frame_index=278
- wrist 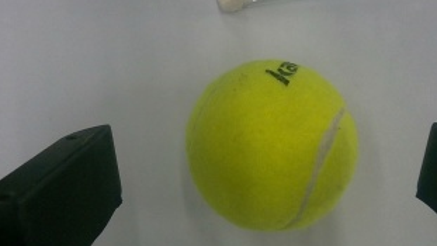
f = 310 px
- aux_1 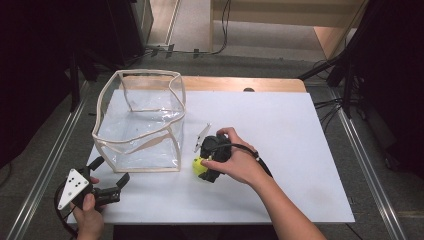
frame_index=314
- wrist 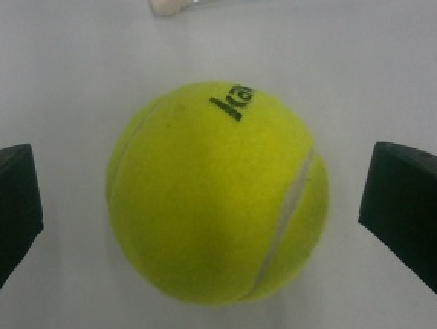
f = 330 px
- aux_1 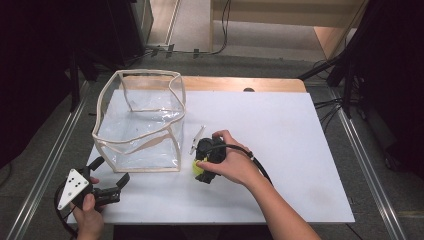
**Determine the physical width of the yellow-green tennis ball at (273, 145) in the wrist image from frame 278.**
Probably around 60 millimeters.

